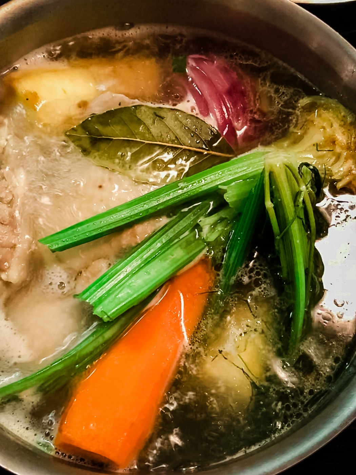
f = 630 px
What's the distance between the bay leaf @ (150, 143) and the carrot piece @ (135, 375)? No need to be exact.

11 centimetres.

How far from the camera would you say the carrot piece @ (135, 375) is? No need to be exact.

28 centimetres.

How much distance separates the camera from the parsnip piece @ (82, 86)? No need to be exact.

31 centimetres.

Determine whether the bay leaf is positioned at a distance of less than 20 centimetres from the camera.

No.

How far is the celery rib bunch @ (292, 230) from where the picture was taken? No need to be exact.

28 centimetres.

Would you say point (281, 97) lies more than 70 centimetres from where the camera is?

No.

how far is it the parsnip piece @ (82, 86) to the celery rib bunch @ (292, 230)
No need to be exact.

13 centimetres.

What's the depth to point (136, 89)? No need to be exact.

32 centimetres.

